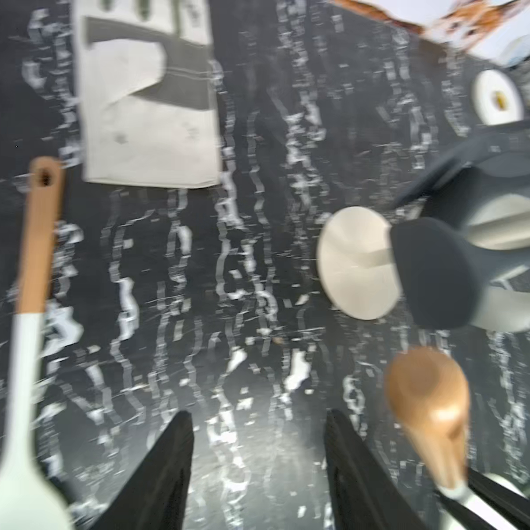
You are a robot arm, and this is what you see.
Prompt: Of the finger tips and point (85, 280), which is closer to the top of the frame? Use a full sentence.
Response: Point (85, 280) is closer to the top edge than the finger tips.

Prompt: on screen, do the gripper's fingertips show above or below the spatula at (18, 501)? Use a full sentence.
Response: In the photo, the gripper's fingertips are above the spatula at (18, 501).

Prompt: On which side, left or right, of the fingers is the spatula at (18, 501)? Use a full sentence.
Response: Relative to the gripper, the spatula at (18, 501) is on the left.

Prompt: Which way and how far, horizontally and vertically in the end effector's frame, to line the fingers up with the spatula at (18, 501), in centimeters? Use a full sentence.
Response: The sideways and vertical offset from the gripper's axis to the spatula at (18, 501) is 17.8 centimeters left and 16.0 centimeters down.

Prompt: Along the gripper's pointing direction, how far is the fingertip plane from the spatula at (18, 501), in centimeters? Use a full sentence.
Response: In the gripper's forward direction, the gap from the tips to the spatula at (18, 501) measures 5.6 centimeters.

